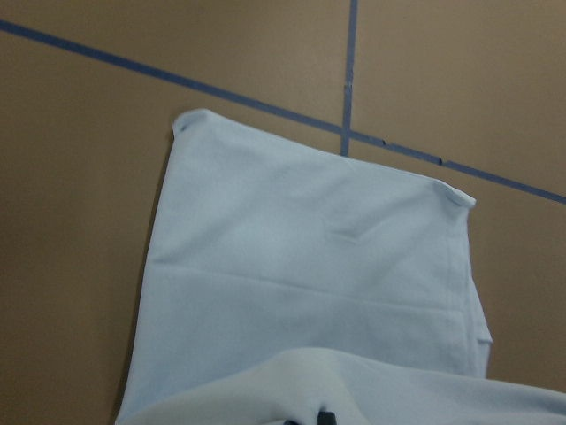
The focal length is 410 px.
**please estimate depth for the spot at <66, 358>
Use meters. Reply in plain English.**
Looking through the camera, the spot at <66, 358> is about 0.313 metres away.

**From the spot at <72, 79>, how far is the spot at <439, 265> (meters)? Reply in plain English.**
Straight-line distance, the spot at <72, 79> to the spot at <439, 265>: 0.408 metres.

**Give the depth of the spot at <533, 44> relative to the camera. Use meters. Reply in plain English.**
From the lens, the spot at <533, 44> is about 0.607 metres away.

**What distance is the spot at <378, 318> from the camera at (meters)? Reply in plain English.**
The distance from the camera to the spot at <378, 318> comes out to 0.410 metres.

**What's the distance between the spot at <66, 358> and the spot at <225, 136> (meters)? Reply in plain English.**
The spot at <66, 358> and the spot at <225, 136> sit about 0.231 metres from each other.

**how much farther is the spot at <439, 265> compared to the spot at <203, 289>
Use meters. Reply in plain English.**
From the camera, the spot at <439, 265> is more distant than the spot at <203, 289> by 0.091 metres.

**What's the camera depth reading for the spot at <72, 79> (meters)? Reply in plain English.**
Seen from the camera, the spot at <72, 79> lies at a depth of 0.365 metres.

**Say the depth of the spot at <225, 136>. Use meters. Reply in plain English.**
Relative to the camera, the spot at <225, 136> sits at a depth of 0.399 metres.

